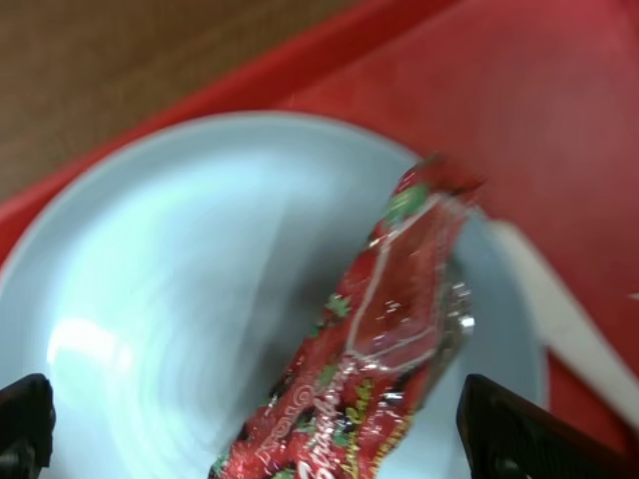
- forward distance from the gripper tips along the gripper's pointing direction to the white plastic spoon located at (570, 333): 5.7 cm
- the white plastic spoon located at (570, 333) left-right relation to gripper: right
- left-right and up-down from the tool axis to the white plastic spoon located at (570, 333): 11.5 cm to the right and 2.7 cm down
